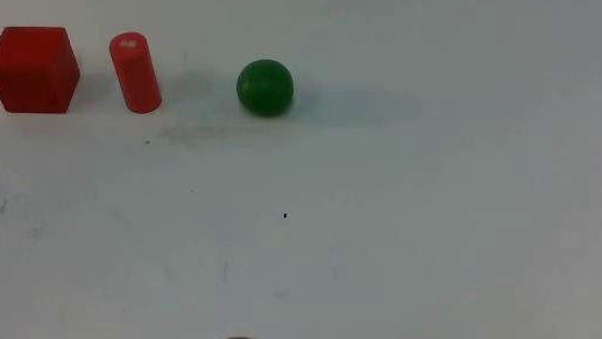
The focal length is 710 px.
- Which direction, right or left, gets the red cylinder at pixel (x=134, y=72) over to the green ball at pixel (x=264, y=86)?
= right
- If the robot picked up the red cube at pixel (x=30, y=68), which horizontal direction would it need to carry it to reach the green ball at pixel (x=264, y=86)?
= right
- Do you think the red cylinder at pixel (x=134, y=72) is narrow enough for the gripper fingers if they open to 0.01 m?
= Nope.
